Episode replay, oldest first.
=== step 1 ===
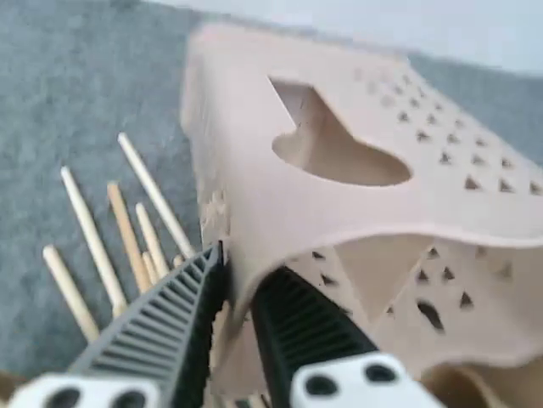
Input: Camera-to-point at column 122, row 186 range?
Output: 21.5 cm
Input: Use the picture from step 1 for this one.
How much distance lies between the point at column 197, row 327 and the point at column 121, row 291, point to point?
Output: 11.1 cm
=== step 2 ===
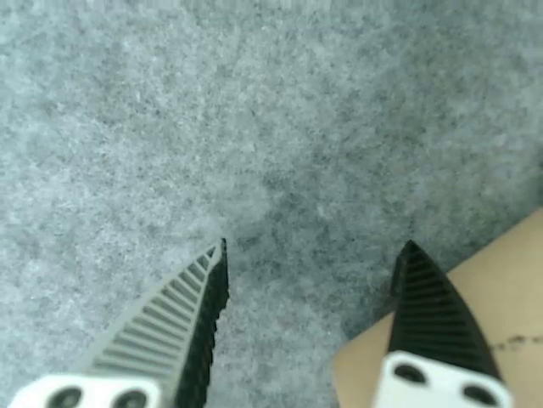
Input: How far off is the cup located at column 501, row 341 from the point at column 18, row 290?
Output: 17.4 cm
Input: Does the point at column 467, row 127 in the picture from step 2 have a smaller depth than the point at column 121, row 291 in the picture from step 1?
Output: yes
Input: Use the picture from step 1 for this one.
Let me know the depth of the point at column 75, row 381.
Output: 7.2 cm
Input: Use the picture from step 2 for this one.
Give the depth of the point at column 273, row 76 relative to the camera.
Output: 14.4 cm
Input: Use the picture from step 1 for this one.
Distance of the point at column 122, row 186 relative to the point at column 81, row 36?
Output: 12.3 cm
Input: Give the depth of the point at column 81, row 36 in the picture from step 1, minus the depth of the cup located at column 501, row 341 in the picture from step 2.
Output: 17.5 cm
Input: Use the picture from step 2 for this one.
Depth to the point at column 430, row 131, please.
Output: 14.5 cm
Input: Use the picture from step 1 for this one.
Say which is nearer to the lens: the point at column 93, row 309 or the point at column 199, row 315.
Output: the point at column 199, row 315
